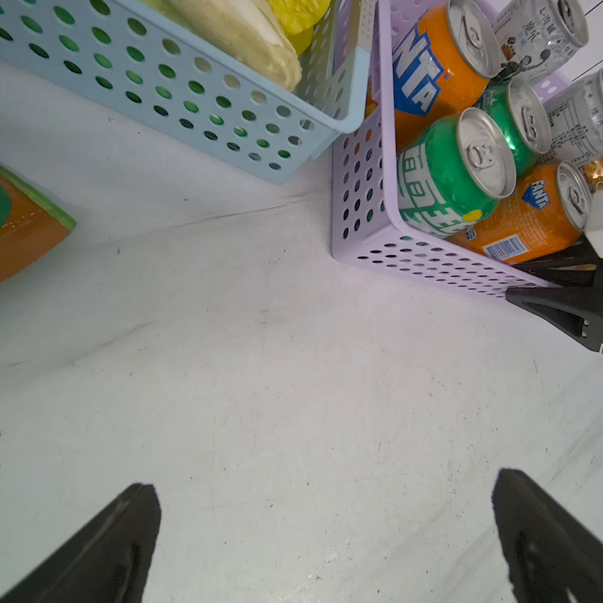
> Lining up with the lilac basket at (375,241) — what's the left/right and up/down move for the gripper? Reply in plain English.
The move is 4.7 centimeters to the right and 1.9 centimeters up.
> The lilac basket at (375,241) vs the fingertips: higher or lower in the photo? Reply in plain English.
In the photo, the lilac basket at (375,241) appears higher than the fingertips.
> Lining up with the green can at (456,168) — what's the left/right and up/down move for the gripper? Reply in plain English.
The move is 9.3 centimeters to the right and 6.3 centimeters up.
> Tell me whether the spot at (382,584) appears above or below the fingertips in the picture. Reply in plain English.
The spot at (382,584) appears below the fingertips in the picture.
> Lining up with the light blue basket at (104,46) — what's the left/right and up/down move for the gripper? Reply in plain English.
The move is 9.6 centimeters to the left and 11.7 centimeters up.
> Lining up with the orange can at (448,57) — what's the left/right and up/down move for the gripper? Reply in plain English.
The move is 9.7 centimeters to the right and 12.4 centimeters up.
